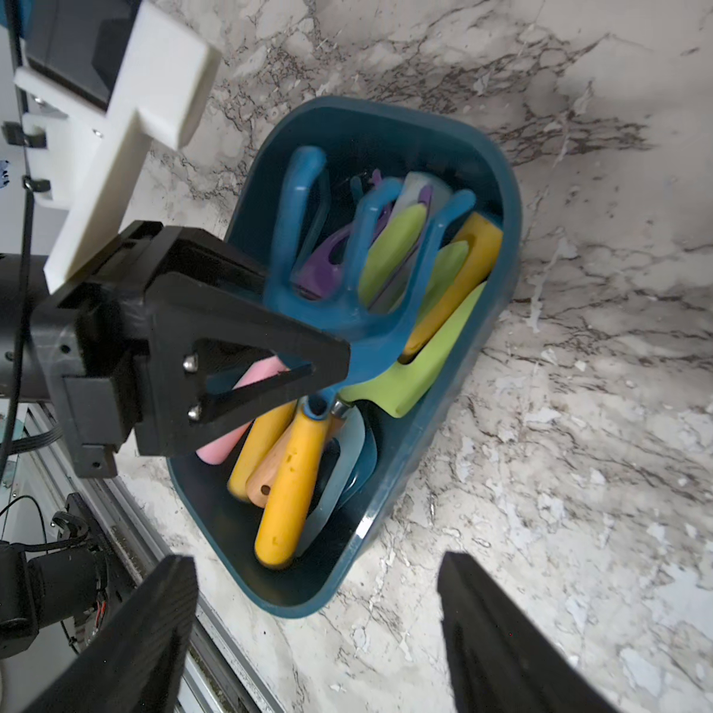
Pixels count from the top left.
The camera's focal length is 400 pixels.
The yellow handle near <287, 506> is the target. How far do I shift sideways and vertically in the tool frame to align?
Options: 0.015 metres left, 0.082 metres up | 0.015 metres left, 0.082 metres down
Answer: 0.015 metres left, 0.082 metres down
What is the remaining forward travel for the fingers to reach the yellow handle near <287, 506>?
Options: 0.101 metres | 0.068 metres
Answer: 0.101 metres
